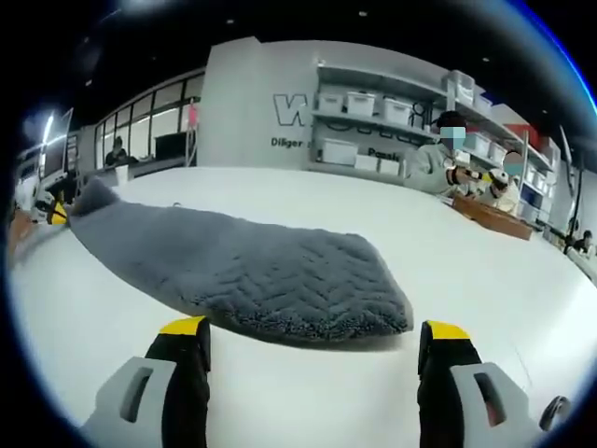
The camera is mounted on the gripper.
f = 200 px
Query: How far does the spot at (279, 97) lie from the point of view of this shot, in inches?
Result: around 85.0in
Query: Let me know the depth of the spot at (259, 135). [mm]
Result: around 2395mm
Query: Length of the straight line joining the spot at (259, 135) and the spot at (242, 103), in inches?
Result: around 22.2in
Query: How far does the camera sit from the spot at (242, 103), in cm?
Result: around 217.7cm
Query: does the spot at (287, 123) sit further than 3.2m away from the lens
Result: no
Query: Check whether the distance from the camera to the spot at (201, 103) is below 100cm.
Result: no
